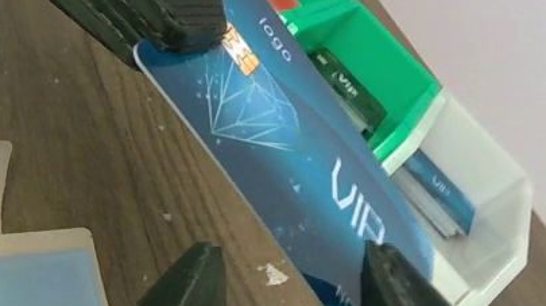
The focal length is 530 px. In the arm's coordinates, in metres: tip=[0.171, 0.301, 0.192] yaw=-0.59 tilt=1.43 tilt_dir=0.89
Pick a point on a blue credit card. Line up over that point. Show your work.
Blue credit card: pixel (255, 101)
Where the gripper would land: (293, 274)
Offset right in the image ~ -0.020 m
Offset up in the image ~ 0.019 m
Image right, in the arm's axes = (cos(yaw), sin(yaw)) = (cos(-0.59), sin(-0.59)) = (0.831, -0.556)
Image up, in the arm's axes = (-sin(yaw), cos(yaw)) = (0.556, 0.831)
Move = offset right * image right + offset up * image up = -0.020 * (0.831, -0.556) + 0.019 * (0.556, 0.831) = (-0.006, 0.027) m
Target = tip + move = (0.171, 0.301) + (-0.006, 0.027) = (0.165, 0.328) m
Length of the move = sqrt((-0.006)**2 + 0.027**2) = 0.028 m
Lined up to begin with (within 0.02 m)? 0.028 >= 0.02, so no
